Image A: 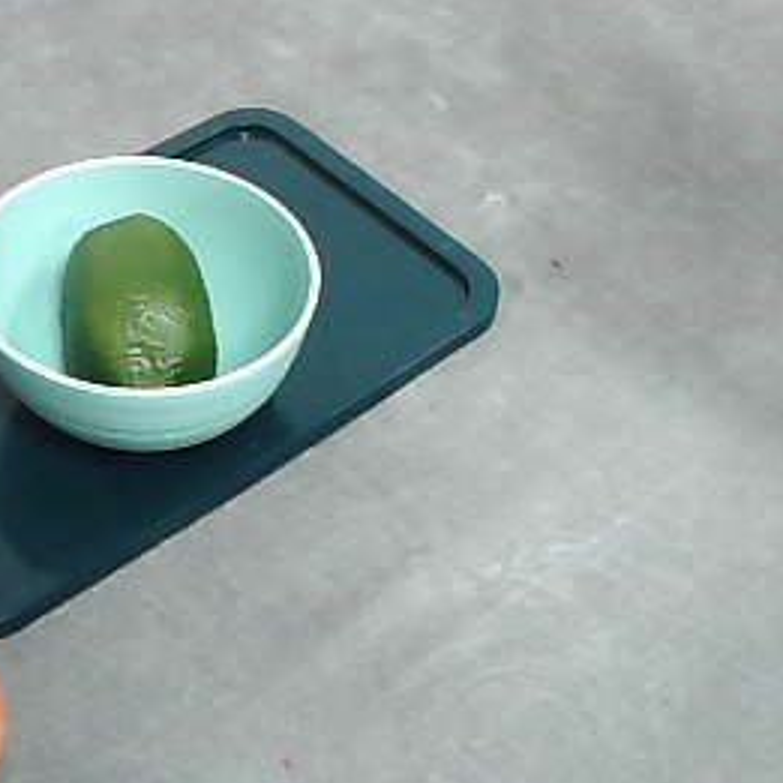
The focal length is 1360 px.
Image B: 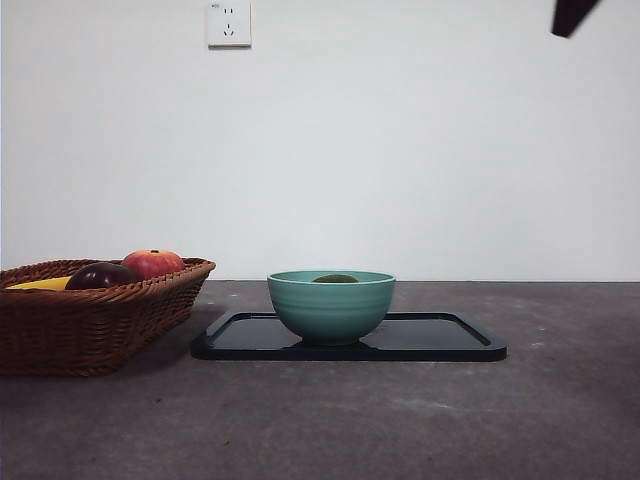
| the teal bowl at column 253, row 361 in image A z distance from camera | 0.45 metres |
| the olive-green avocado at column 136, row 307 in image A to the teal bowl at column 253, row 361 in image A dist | 0.05 metres |
